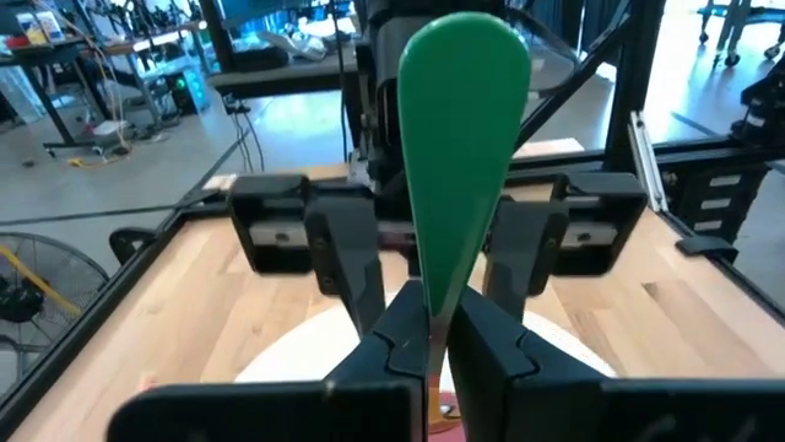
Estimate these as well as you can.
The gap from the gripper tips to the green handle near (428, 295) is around 2.8cm.
